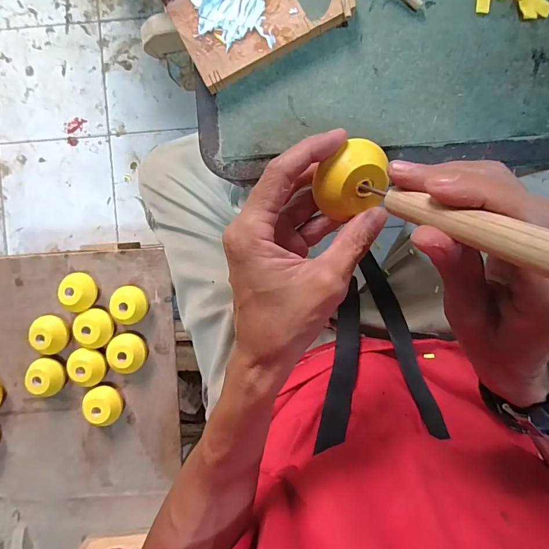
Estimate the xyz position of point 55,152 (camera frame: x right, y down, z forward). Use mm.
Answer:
(-581, -333, 1031)

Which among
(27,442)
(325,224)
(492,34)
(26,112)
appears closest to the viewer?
(325,224)

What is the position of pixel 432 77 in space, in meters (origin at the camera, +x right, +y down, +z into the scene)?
(0.132, -0.164, 0.291)

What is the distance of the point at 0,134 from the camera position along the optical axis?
1.033 meters

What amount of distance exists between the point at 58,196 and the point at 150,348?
0.717 m

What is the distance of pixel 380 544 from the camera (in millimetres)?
222

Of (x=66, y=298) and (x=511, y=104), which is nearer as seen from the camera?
(x=511, y=104)

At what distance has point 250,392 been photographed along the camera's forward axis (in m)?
0.219

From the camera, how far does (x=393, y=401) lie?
14.51 inches

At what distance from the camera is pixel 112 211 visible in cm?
103.9

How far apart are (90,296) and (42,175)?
2.363 ft

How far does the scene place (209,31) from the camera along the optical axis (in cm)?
29.1

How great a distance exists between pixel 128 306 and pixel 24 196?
2.539 feet

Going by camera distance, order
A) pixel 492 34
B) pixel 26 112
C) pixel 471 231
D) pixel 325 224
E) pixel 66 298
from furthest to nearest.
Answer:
pixel 26 112 > pixel 66 298 > pixel 492 34 > pixel 325 224 > pixel 471 231

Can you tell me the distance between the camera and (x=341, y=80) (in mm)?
299

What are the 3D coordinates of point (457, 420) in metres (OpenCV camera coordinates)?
(0.184, 0.144, 0.379)

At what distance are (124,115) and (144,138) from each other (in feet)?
0.253

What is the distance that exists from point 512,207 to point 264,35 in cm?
25.0

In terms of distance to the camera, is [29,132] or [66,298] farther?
[29,132]

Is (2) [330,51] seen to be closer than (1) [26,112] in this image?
Yes

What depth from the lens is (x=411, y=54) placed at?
0.291 m

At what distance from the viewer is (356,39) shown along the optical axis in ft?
0.966

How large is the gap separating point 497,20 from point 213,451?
1.268 ft
